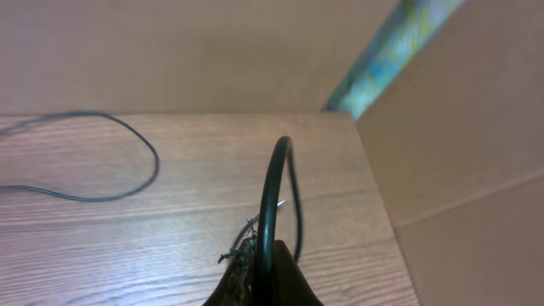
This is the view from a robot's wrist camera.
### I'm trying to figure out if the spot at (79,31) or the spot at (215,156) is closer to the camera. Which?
The spot at (79,31) is nearer.

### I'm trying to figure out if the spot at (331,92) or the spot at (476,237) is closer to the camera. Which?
The spot at (476,237) is nearer.

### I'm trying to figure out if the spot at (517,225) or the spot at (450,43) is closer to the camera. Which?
The spot at (517,225) is nearer.

